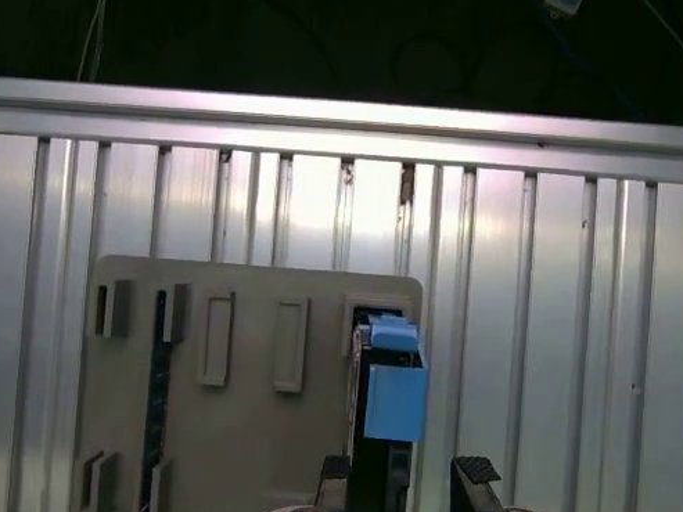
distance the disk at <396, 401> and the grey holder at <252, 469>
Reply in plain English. About 0.187 metres.
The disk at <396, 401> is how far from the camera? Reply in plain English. I'd estimate 0.194 metres.
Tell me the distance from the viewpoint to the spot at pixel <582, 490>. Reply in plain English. 0.342 metres, roughly.
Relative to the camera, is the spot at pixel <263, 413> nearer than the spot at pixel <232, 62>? Yep.
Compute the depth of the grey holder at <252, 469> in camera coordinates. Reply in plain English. About 0.344 metres from the camera.
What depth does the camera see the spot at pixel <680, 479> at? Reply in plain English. Its depth is about 0.339 metres.
